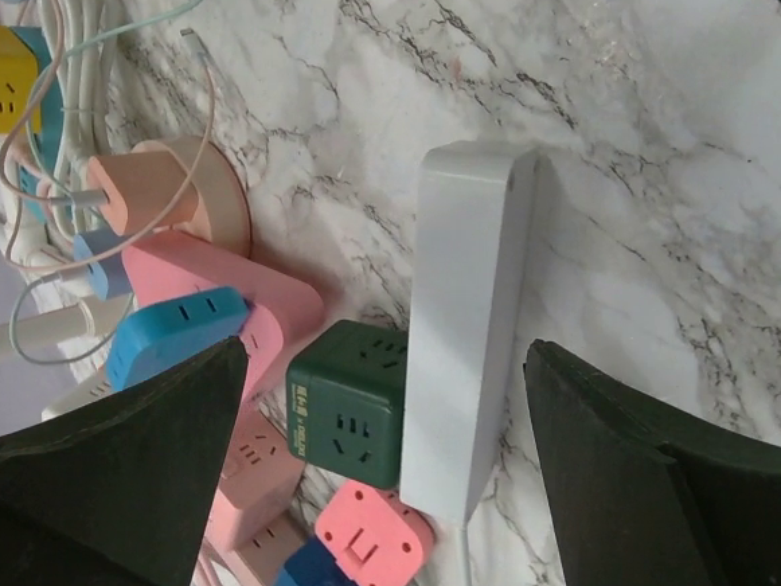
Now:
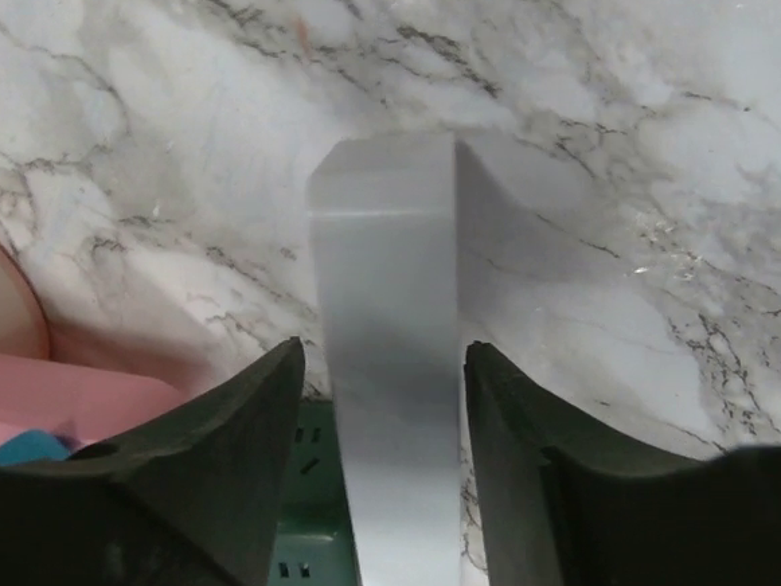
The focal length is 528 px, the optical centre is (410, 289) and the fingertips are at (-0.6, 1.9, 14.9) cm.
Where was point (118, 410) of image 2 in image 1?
[282, 295]
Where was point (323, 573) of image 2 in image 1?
[379, 439]
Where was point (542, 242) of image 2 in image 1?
[589, 238]
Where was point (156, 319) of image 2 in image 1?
[319, 251]
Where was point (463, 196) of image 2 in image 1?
[539, 195]
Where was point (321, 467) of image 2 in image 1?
[397, 367]
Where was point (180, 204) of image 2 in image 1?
[356, 172]
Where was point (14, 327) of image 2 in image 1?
[232, 237]
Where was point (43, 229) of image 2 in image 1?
[268, 175]
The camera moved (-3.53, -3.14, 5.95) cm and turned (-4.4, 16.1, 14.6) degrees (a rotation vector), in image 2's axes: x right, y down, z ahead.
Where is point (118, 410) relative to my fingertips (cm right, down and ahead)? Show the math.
Match in image 1: (282, 295)
Lens distortion: small
Corrected for the turn = (282, 295) rotated by (4.4, -16.1, -14.6) degrees = (111, 309)
Disparity in y = 309 - 410 = -101 px
Pixels from centre = 309 - 289 = 20 px
Depth = (focal length * move down - pixels from centre * move ahead) / disparity = (528 * (-3.14) - 20 * 5.95) / (-101) = (-1657.92 - 119) / (-101) = -1776.92 / (-101) = 17.6 cm
Right of the camera = (x - centre x) * depth / focal length = (118 - 410) * 17.6 / 528 = -9.7 cm
Down from the camera = (y - centre y) * depth / focal length = (410 - 289) * 17.6 / 528 = 4.0 cm
Offset = (right, down, depth) - fingertips = (-9.7, 4.0, 17.6) - (-0.6, 1.9, 14.9) = (-9.1, 2.1, 2.7) cm
Between the fingers? no
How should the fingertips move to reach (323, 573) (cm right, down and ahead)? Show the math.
Match in image 1: (379, 439)
Lens distortion: small
Corrected for the turn = (379, 439) rotated by (4.4, -16.1, -14.6) degrees = (263, 424)
Disparity in y = 424 - 573 = -149 px
Pixels from centre = 424 - 289 = 135 px
Depth = (focal length * move down - pixels from centre * move ahead) / disparity = (528 * (-3.14) - 135 * 5.95) / (-149) = (-1657.92 - 803.25) / (-149) = -2461.17 / (-149) = 16.5 cm
Right of the camera = (x - centre x) * depth / focal length = (323 - 410) * 16.5 / 528 = -2.7 cm
Down from the camera = (y - centre y) * depth / focal length = (573 - 289) * 16.5 / 528 = 8.9 cm
Offset = (right, down, depth) - fingertips = (-2.7, 8.9, 16.5) - (-0.6, 1.9, 14.9) = (-2.1, 7.0, 1.6) cm
Between the fingers? no
